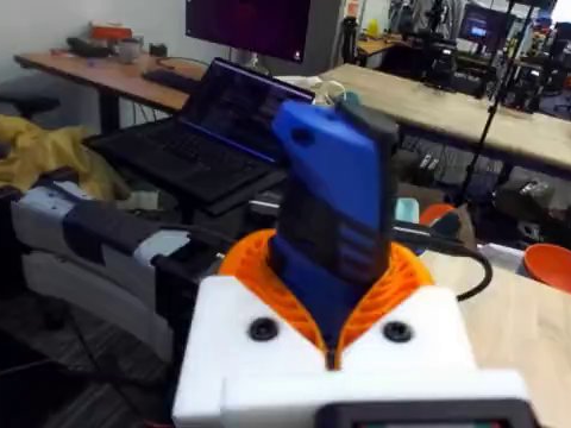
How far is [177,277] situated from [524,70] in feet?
8.548

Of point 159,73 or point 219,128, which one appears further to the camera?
point 159,73

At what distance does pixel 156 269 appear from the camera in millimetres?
375

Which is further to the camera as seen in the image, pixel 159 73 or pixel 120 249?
pixel 159 73

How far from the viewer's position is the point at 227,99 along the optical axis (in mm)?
1059

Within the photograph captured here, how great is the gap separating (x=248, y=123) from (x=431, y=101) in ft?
5.246

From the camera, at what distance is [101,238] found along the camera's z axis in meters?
0.401

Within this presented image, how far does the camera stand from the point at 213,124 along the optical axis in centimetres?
104.7

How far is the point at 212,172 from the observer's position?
89.9cm

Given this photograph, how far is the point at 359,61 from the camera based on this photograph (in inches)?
137.98

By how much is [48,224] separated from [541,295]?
30.80 inches

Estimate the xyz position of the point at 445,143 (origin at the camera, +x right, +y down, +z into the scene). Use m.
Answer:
(0.737, -0.327, 1.947)

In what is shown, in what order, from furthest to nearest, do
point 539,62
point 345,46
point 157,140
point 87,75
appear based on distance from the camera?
point 345,46, point 539,62, point 87,75, point 157,140

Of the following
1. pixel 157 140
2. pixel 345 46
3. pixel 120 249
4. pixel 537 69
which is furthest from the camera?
pixel 345 46

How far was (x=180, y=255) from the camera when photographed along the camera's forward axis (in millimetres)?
388

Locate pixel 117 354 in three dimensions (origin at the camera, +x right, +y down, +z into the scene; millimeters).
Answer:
(-568, 479, 1537)

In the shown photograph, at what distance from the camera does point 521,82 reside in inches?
93.98

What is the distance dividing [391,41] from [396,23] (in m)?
0.679

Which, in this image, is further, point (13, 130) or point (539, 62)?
point (539, 62)

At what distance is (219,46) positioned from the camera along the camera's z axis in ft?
8.749

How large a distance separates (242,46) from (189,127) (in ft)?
2.883

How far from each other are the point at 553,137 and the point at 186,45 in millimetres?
2021

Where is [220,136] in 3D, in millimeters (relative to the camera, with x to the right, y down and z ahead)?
(-150, -182, 1028)
